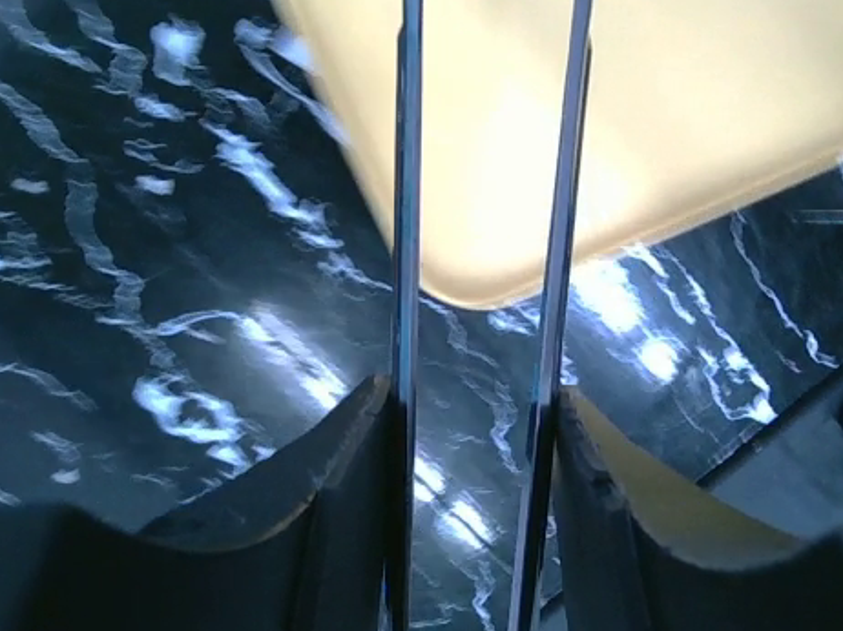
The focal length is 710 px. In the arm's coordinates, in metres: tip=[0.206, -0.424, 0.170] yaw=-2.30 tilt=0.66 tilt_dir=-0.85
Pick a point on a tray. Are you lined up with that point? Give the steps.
Tray: pixel (750, 41)
Spot straight below the gripper: (445, 275)
Error right in the picture ≈ 0.123 m
Error up in the picture ≈ 0.096 m
Picture right, in the arm's axes = (cos(yaw), sin(yaw)) = (cos(-2.30), sin(-2.30)) = (-0.666, -0.746)
Picture up, in the arm's axes = (-sin(yaw), cos(yaw)) = (0.746, -0.666)
Move = error right × picture right + error up × picture up = 0.123 × (-0.666, -0.746) + 0.096 × (0.746, -0.666) = (-0.010, -0.156) m
Target = tip + move = (0.206, -0.424) + (-0.010, -0.156) = (0.196, -0.580) m
Distance to move = √((-0.010)² + (-0.156)²) = 0.156 m
Lined up (within 0.02 m)? 0.156 ≥ 0.02, so no
